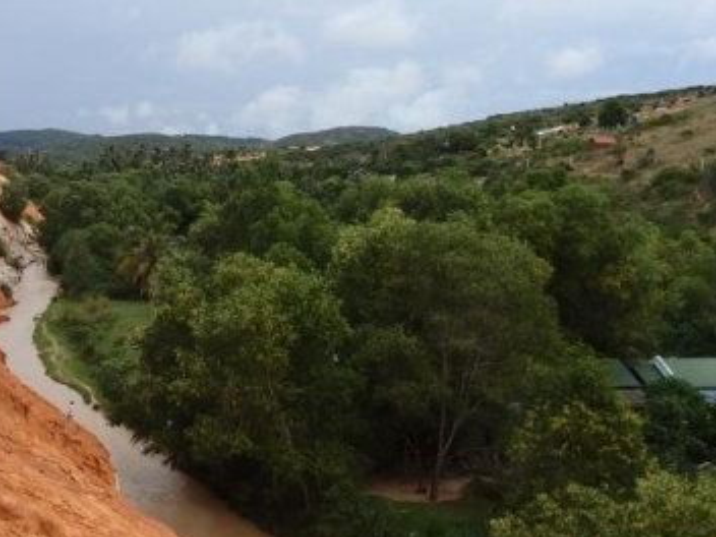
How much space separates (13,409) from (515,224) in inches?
855

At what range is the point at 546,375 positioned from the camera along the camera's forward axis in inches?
1019

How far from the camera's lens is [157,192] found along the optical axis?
7742cm

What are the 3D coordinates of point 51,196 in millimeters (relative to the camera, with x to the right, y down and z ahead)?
(-24613, -5960, 73158)

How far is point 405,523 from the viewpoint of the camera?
83.6 ft

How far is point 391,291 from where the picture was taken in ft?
97.8

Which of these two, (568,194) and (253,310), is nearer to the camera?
(253,310)

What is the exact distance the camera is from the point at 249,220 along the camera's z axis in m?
49.4

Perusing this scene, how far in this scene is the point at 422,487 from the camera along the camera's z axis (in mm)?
29504

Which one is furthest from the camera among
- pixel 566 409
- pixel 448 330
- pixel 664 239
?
pixel 664 239

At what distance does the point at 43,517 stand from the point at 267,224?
112 feet

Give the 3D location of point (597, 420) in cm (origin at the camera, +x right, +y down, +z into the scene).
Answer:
(520, 343, 2207)

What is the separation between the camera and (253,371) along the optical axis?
24880 mm

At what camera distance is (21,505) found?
34.9ft

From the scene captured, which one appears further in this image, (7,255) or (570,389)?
(7,255)

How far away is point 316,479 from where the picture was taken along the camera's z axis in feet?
83.9

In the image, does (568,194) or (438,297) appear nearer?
(438,297)

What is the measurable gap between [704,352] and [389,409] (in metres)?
16.2

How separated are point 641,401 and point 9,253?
45.2 metres

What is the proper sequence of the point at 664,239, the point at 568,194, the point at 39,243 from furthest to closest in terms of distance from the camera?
the point at 39,243 → the point at 664,239 → the point at 568,194

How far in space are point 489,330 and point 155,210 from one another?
48.1 m

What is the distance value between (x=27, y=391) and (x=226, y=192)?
166 feet

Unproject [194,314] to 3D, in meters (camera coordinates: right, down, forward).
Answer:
(-4.66, 1.29, 26.30)
